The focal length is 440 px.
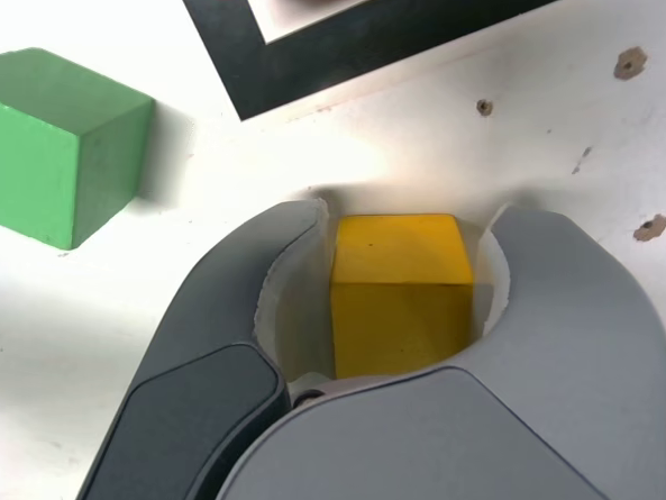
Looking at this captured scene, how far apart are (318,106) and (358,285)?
5.8 centimetres

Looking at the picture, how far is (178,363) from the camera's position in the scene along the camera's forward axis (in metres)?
0.07

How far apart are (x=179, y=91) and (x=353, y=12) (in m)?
0.06

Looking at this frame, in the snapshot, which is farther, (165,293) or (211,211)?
(165,293)

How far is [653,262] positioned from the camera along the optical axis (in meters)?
0.15

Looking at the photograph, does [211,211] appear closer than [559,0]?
No

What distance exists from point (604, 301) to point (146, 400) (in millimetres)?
77

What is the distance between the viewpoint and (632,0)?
0.11 metres

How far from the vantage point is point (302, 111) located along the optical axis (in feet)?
0.45

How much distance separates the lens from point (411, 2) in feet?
0.39

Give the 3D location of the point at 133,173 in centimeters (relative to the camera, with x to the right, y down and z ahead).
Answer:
(-6.9, -2.6, 14.8)

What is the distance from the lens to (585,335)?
0.07 metres

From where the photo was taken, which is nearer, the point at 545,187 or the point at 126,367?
the point at 545,187

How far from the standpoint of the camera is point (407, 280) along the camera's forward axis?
11.9cm

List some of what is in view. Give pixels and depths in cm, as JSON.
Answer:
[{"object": "worktop", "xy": [554, 121], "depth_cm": 12.9}, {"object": "green cube", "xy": [54, 143], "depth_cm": 10.9}, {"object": "yellow cube", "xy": [399, 292], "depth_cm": 11.9}]

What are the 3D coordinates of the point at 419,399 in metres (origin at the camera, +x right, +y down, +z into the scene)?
(0.012, 0.021, 0.061)

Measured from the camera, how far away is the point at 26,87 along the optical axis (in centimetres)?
11.5

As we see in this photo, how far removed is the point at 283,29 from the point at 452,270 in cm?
8.4
